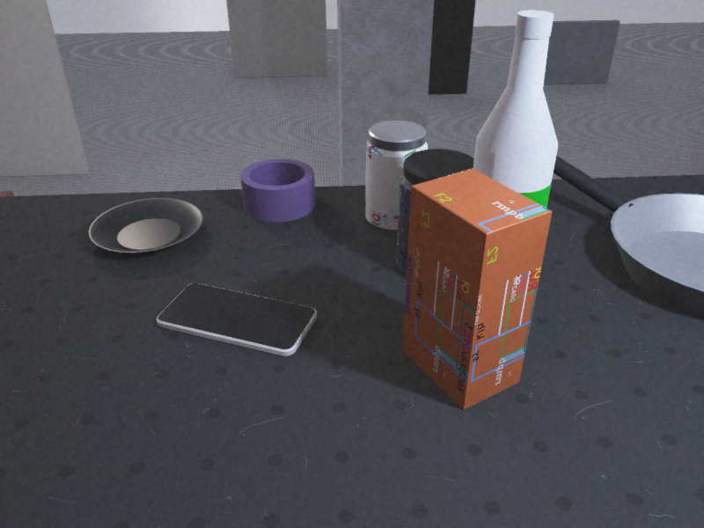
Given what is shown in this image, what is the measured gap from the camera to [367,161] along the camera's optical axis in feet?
2.62

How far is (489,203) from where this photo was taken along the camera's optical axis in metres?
0.50

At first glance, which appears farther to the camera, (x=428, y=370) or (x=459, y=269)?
(x=428, y=370)

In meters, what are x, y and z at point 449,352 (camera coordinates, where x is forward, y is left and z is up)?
(0.555, -0.086, -0.078)

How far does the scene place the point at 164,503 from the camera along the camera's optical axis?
0.48 metres

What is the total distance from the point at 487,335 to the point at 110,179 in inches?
98.19

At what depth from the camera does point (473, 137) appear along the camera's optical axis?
3.08 meters

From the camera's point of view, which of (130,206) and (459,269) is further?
(130,206)

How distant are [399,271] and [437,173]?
0.456ft

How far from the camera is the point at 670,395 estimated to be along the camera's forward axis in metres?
0.58

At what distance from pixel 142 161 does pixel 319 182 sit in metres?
0.84

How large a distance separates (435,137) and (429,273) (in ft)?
8.64

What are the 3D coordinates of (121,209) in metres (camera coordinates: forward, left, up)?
(0.848, 0.310, 0.074)

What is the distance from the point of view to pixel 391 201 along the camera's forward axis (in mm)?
799

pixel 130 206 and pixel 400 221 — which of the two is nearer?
pixel 400 221

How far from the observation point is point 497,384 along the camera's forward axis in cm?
57.2

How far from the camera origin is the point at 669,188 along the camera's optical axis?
0.93 m

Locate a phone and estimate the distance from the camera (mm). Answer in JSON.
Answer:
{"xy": [238, 319], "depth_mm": 661}

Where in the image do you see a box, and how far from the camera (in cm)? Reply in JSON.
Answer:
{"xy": [472, 282], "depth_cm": 49.6}
